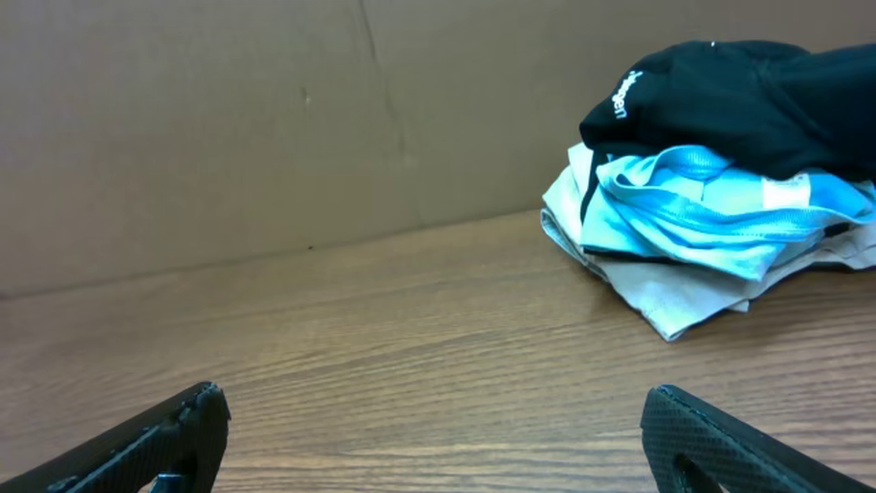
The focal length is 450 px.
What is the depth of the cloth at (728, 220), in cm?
33.2
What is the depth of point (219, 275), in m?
0.68
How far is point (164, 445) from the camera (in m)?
0.07
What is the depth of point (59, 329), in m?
0.64
